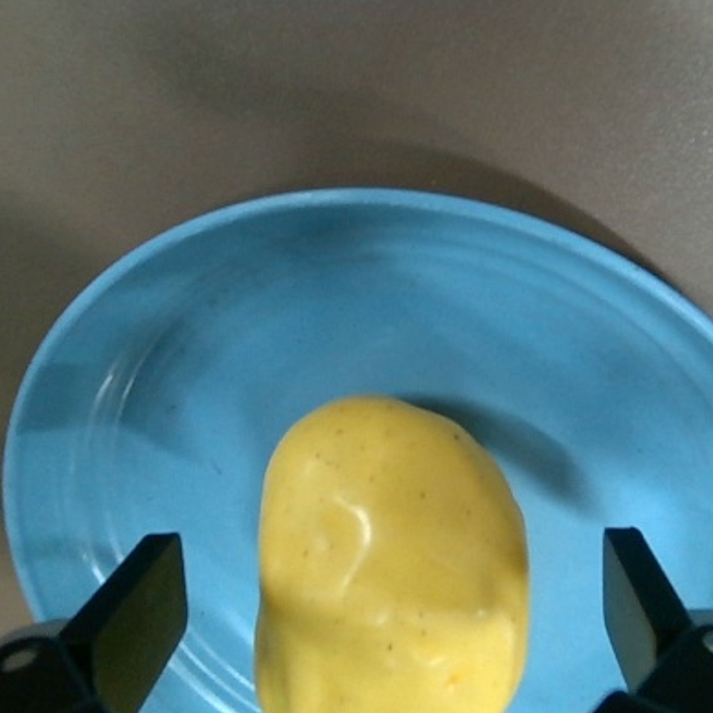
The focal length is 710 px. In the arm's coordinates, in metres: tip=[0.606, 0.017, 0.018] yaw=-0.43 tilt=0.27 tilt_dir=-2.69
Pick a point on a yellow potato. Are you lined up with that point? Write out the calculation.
Yellow potato: pixel (390, 531)
Spot straight below the gripper: (395, 546)
Error right in the picture ~ 0.005 m
Error up in the picture ~ 0.023 m
Picture right, in the arm's axes = (cos(yaw), sin(yaw)) = (cos(-0.43), sin(-0.43)) = (0.909, -0.417)
Picture up, in the arm's axes = (-sin(yaw), cos(yaw)) = (0.417, 0.909)
Move = error right * picture right + error up * picture up = 0.005 * (0.909, -0.417) + 0.023 * (0.417, 0.909) = (0.014, 0.019) m
Goal = tip + move = (0.606, 0.017) + (0.014, 0.019) = (0.620, 0.036) m
Length of the move = sqrt(0.014**2 + 0.019**2) = 0.024 m
Lined up (within 0.02 m)? 0.024 >= 0.02, so no
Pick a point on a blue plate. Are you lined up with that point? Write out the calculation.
Blue plate: pixel (618, 408)
Spot straight below the gripper: (395, 546)
Error right in the picture ~ 0.048 m
Error up in the picture ~ 0.032 m
Picture right, in the arm's axes = (cos(yaw), sin(yaw)) = (cos(-0.43), sin(-0.43)) = (0.909, -0.417)
Picture up, in the arm's axes = (-sin(yaw), cos(yaw)) = (0.417, 0.909)
Move = error right * picture right + error up * picture up = 0.048 * (0.909, -0.417) + 0.032 * (0.417, 0.909) = (0.057, 0.009) m
Goal = tip + move = (0.606, 0.017) + (0.057, 0.009) = (0.663, 0.026) m
Length of the move = sqrt(0.057**2 + 0.009**2) = 0.058 m
Lined up (within 0.02 m)? 0.058 >= 0.02, so no
